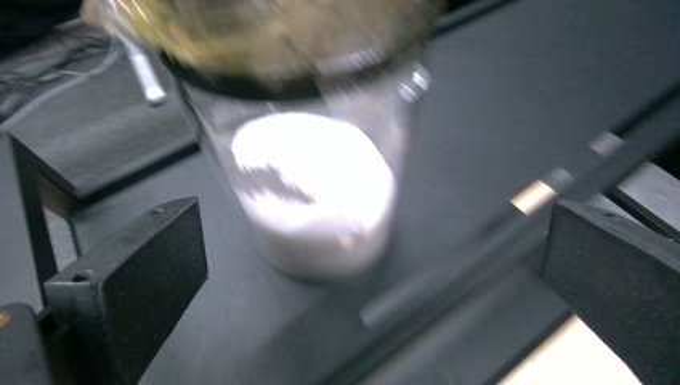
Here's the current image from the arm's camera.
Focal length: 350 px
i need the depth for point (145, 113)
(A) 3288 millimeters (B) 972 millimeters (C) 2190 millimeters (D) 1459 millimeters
D
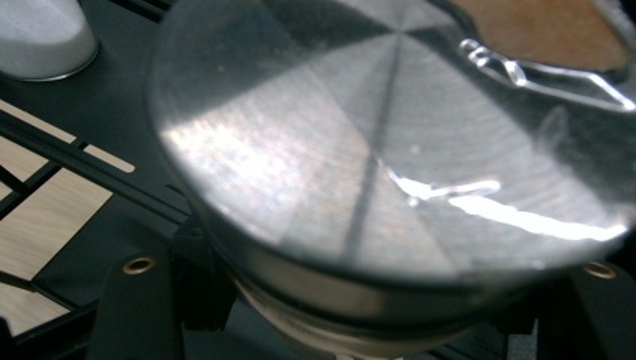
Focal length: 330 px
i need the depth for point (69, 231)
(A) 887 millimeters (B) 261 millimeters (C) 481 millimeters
C
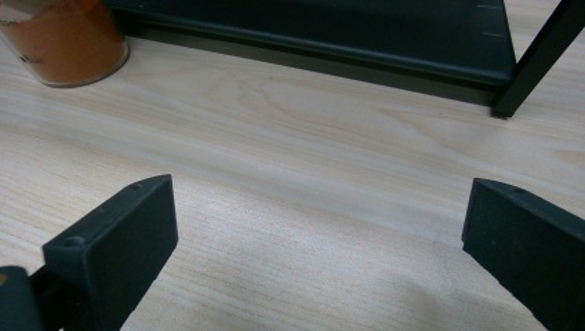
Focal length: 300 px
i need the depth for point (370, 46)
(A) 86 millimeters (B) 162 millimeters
B
